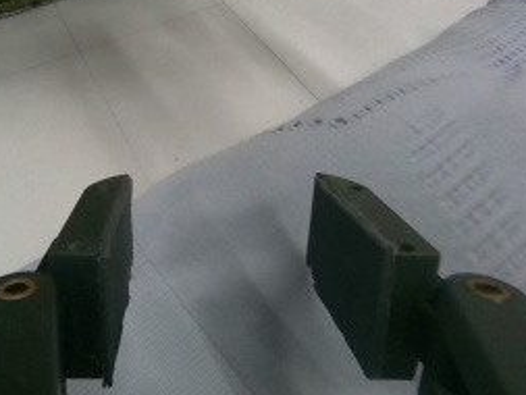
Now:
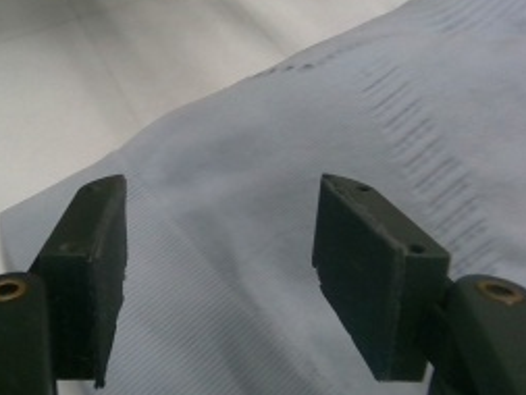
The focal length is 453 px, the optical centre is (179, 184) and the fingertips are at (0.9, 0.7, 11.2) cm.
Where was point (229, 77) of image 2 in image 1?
[245, 117]
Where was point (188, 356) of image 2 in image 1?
out of view
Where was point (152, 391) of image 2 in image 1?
out of view
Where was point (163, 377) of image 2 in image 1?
out of view
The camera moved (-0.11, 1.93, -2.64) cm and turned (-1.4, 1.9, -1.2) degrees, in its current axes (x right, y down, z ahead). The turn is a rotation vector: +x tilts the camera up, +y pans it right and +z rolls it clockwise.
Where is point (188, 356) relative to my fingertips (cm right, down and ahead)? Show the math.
Match in image 1: out of view, so can't triangulate
Depth ≈ 15.1 cm
Right of the camera = (x − centre x) × depth ÷ focal length = (188 − 179) × 15.1 ÷ 453 = 0.3 cm
Down from the camera = (y − centre y) × depth ÷ focal length = (356 − 184) × 15.1 ÷ 453 = 5.7 cm
From the fingertips = (right, down, depth) − fingertips = (0.3, 5.7, 15.1) − (0.9, 0.7, 11.2) = (-0.6, 5.0, 3.9) cm
Between the fingers? no
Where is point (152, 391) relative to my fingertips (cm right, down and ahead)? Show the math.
Match in image 1: out of view, so can't triangulate
Depth ≈ 14.9 cm
Right of the camera = (x − centre x) × depth ÷ focal length = (152 − 179) × 14.9 ÷ 453 = -0.9 cm
Down from the camera = (y − centre y) × depth ÷ focal length = (391 − 184) × 14.9 ÷ 453 = 6.8 cm
From the fingertips = (right, down, depth) − fingertips = (-0.9, 6.8, 14.9) − (0.9, 0.7, 11.2) = (-1.8, 6.1, 3.7) cm
Between the fingers? no
